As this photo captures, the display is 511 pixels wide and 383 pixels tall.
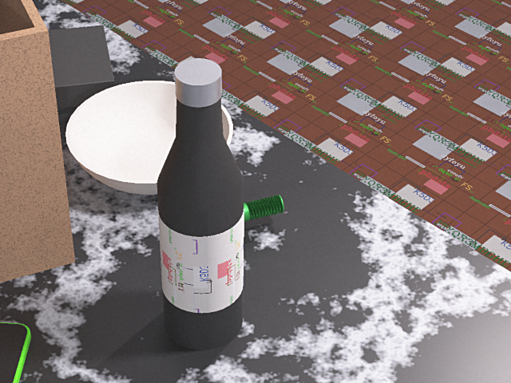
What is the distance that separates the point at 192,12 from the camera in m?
2.846

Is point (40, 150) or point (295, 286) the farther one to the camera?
point (295, 286)

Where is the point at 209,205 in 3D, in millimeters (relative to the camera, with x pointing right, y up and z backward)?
(-31, -9, -805)

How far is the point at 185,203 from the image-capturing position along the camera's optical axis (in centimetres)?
80.5

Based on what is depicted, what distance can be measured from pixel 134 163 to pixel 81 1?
189.6 cm

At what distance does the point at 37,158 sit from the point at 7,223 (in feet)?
0.202

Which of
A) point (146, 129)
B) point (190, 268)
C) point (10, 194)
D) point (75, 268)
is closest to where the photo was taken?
point (190, 268)

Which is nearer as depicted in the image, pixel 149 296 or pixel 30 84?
pixel 30 84

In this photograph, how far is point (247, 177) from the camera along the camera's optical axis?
3.436 feet

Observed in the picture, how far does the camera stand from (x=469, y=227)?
2.290m

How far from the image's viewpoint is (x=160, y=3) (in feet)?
9.427

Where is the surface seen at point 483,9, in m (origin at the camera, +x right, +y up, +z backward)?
(0.544, 0.435, -2.874)

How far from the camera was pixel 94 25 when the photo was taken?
1.178 metres

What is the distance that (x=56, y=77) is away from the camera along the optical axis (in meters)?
1.111

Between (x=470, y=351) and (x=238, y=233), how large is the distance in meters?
0.203

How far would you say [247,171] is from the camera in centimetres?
105.4

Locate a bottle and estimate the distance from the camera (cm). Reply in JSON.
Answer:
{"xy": [200, 217], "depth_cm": 80.9}

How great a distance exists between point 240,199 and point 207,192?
32 mm
